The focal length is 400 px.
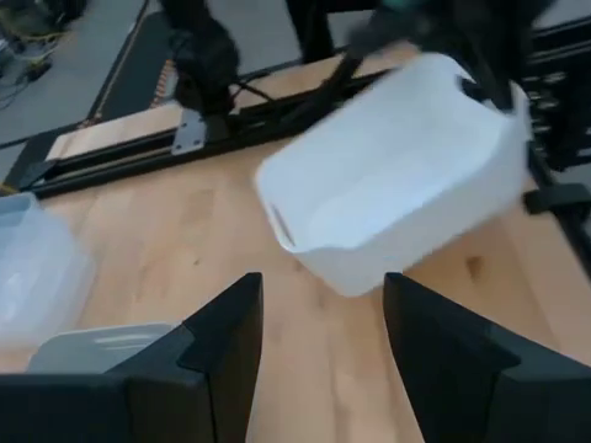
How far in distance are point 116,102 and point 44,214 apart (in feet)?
7.499

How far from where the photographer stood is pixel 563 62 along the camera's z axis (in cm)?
51.2

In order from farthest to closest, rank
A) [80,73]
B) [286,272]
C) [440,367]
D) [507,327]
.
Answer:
[80,73] > [286,272] > [507,327] > [440,367]

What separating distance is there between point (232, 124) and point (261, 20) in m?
2.545

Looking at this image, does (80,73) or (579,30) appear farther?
(80,73)

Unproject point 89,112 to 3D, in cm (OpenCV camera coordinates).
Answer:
(-131.1, -69.2, 249.7)

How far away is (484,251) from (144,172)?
1.601 ft

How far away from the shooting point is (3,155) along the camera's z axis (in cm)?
249.2

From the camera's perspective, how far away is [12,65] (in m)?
3.369

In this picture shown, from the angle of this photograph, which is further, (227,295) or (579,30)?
(579,30)

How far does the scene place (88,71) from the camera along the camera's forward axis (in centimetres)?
290.5

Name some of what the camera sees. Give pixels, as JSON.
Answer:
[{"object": "lifted basket", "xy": [395, 172]}]

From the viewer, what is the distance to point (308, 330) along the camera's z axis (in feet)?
1.268

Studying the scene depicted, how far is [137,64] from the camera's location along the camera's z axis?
2699 mm

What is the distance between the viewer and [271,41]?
2.551m

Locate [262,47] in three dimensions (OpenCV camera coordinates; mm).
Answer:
(-209, -1107, 2533)

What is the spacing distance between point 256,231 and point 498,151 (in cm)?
28.2

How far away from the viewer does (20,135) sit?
2594 mm
